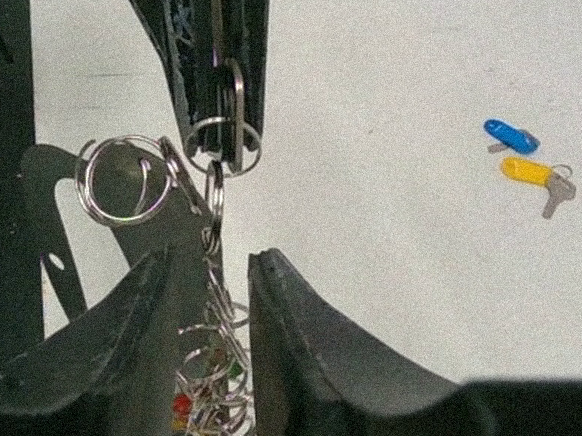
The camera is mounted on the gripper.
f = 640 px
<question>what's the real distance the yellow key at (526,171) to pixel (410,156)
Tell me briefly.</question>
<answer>Somewhere around 9.8 cm.</answer>
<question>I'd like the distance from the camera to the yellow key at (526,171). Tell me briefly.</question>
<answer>Estimated at 55.4 cm.</answer>
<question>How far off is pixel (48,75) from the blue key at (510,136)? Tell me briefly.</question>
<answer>About 40.1 cm, straight-line.</answer>
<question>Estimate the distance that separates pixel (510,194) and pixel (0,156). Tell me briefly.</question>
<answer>Estimated: 39.8 cm.</answer>
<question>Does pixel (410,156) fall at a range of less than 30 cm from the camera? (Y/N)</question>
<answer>N</answer>
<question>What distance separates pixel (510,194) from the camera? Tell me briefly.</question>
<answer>Maybe 53.6 cm.</answer>
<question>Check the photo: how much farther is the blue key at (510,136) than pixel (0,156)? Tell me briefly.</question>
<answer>The blue key at (510,136) is farther by 12.7 cm.</answer>
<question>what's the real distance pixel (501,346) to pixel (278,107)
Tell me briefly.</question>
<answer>It comes to 25.4 cm.</answer>
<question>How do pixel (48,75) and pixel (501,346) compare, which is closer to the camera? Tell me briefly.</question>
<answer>Pixel (501,346) is closest.</answer>
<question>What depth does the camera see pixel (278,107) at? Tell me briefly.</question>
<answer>Maybe 54.4 cm.</answer>
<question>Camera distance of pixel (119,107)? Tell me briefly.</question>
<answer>About 50.4 cm from the camera.</answer>
